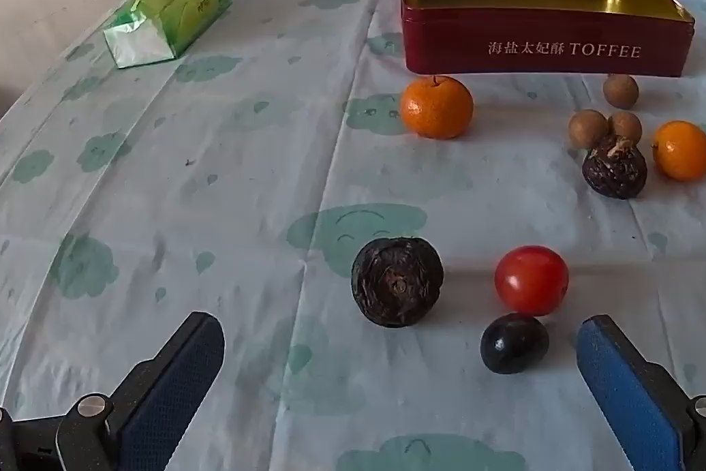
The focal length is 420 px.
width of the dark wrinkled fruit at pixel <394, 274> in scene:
3.6 cm
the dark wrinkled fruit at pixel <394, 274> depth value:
16.4 cm
